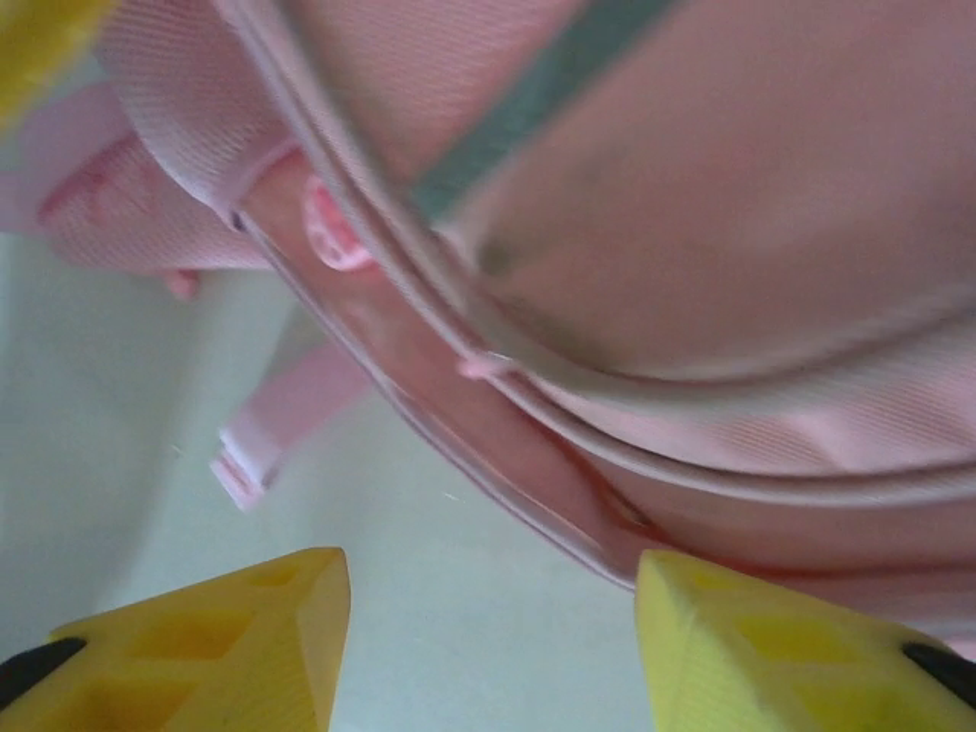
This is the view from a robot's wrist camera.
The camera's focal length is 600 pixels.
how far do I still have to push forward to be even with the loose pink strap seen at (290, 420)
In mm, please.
130
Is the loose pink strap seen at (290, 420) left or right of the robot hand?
left
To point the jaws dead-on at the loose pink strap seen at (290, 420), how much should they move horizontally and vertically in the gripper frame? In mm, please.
left by 79; down by 52
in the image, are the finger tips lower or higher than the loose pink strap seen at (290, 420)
lower
